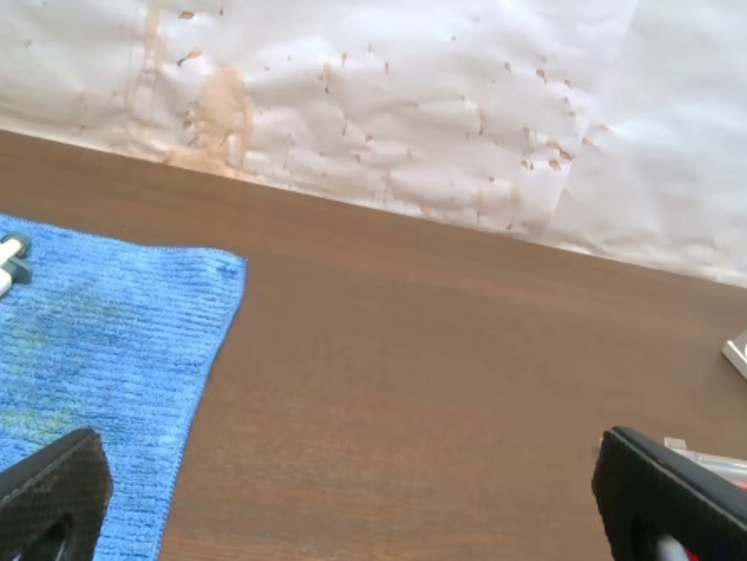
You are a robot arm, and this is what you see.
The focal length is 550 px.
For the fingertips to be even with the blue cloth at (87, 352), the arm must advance 0.189 m.
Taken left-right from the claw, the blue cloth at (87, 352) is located 0.165 m left.
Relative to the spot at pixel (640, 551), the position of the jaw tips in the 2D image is higher.
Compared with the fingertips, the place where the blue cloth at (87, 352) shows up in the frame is higher.
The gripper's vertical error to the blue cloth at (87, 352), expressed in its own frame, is 0.122 m down.
